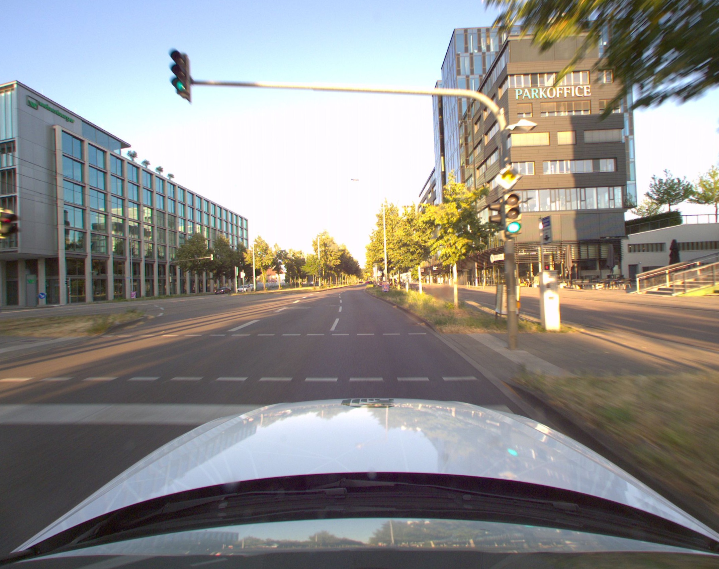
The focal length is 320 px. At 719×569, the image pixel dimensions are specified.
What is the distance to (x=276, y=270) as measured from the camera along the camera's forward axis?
69.0 meters

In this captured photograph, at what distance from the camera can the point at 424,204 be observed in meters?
13.0

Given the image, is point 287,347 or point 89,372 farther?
point 287,347

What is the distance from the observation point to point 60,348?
7.88 metres

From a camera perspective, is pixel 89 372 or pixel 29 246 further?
pixel 29 246

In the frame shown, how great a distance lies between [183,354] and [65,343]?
4.18m

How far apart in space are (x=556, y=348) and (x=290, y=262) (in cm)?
7660

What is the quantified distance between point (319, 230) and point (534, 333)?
54.3m

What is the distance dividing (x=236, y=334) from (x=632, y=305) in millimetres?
16807

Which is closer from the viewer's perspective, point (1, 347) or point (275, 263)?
point (1, 347)

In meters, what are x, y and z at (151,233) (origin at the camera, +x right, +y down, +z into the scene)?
(-41.28, -9.98, 64.50)

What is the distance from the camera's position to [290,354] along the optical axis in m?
6.77

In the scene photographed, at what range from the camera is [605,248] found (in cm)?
3506

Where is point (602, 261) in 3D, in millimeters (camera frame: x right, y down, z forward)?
(27176, -2573, 35483)

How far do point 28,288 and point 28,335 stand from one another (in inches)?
1764

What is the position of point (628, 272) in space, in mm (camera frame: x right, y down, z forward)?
(29875, -1357, 35306)

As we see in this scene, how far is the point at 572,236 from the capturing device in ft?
116

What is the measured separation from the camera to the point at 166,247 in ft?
225

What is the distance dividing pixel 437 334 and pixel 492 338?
1379 millimetres

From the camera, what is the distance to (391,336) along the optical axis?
27.8ft

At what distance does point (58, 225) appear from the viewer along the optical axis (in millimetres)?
45152

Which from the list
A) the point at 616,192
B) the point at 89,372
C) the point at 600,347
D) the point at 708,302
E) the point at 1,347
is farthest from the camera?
the point at 616,192

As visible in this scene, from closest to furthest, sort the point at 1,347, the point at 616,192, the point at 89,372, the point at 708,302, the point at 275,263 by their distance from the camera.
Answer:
the point at 89,372 < the point at 1,347 < the point at 708,302 < the point at 616,192 < the point at 275,263
